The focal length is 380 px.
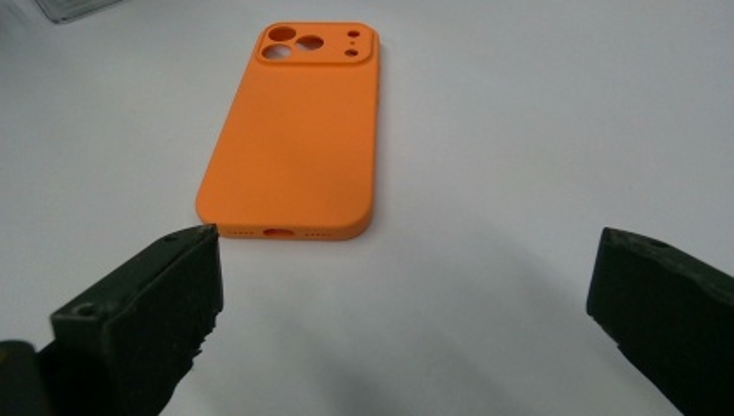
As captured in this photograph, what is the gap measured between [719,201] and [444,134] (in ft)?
0.407

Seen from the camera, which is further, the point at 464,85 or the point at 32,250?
the point at 464,85

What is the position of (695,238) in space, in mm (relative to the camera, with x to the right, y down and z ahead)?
(135, 13, 154)

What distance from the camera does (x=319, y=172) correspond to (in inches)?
6.46

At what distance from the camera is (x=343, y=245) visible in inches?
6.15

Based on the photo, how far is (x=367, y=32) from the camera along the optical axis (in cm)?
22.6

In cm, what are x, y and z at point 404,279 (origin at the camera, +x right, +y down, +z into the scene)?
(1.4, 2.8, 14.6)

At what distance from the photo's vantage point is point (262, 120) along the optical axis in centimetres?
18.5

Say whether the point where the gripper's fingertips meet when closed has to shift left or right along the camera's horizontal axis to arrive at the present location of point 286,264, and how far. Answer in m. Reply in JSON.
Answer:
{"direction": "left", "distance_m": 0.041}

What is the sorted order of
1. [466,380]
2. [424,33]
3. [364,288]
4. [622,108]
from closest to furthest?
1. [466,380]
2. [364,288]
3. [622,108]
4. [424,33]

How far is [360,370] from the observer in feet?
0.417

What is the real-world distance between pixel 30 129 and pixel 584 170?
0.288m

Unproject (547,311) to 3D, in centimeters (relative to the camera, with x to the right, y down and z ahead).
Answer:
(6.7, 3.8, 13.8)

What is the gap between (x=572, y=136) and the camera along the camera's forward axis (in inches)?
7.52

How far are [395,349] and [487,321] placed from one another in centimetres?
3.5

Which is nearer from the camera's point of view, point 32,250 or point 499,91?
point 32,250

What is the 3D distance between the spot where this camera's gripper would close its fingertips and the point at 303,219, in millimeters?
51

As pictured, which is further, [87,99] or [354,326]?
[87,99]

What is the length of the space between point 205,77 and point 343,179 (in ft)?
0.419

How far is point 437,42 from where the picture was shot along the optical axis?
0.799 ft

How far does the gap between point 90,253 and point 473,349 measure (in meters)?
0.157

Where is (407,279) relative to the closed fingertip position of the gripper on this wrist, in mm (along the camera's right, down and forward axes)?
(7, 21, 34)

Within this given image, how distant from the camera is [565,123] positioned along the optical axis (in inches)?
7.75

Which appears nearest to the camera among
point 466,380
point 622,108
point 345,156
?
point 466,380

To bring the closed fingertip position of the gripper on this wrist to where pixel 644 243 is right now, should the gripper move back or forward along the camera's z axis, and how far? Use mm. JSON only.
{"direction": "back", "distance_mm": 36}

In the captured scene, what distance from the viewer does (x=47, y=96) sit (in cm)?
21.9

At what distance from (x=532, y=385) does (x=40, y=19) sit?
0.380 metres
